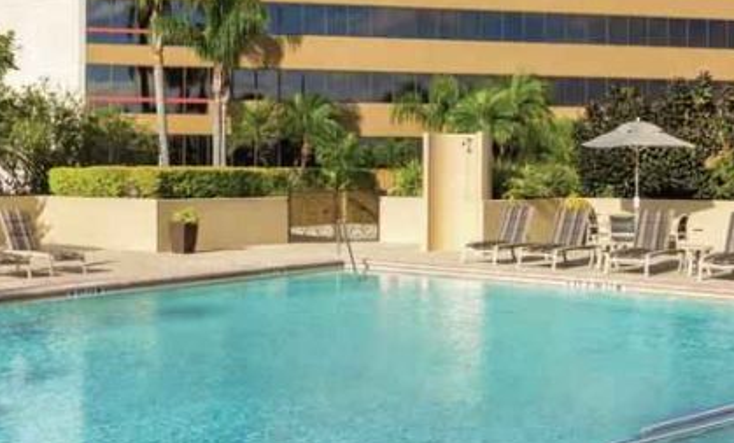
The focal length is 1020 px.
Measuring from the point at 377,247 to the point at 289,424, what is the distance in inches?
563

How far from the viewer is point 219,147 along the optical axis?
35588 millimetres

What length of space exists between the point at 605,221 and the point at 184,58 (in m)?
22.7

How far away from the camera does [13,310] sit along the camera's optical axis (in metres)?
13.4

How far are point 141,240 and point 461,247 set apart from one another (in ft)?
21.8

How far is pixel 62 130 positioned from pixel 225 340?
13.3 m

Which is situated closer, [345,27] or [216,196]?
[216,196]

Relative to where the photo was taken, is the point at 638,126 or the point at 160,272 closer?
the point at 160,272

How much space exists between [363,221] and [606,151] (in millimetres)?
10436

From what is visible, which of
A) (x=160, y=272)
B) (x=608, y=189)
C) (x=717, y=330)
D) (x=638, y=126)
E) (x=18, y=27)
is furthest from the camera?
(x=18, y=27)

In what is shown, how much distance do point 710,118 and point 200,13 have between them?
58.8ft

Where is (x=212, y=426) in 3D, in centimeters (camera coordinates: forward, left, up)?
(814, 124, -165)

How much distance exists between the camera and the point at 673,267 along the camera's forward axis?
19.4m

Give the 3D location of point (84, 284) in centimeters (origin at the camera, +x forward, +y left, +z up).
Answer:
(1479, 418, -94)

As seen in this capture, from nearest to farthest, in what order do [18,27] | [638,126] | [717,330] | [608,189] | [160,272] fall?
1. [717,330]
2. [160,272]
3. [638,126]
4. [608,189]
5. [18,27]

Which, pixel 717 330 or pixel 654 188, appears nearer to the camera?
pixel 717 330

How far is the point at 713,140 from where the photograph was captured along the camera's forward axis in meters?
22.8

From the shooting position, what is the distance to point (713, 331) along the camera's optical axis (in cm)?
1325

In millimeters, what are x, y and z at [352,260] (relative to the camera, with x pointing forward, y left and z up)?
(19106, 275, -717)

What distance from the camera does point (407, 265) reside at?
748 inches

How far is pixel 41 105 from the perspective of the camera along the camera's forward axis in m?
23.1

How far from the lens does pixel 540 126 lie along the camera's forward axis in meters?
30.2

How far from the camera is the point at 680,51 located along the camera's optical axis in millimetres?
44273
